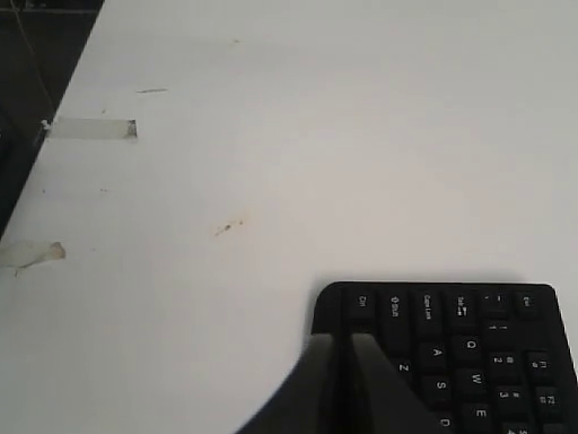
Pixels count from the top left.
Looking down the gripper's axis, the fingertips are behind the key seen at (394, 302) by nineteen centimetres.
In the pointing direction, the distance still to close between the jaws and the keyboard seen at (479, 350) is sixteen centimetres.
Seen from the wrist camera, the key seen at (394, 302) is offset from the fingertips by three centimetres right.
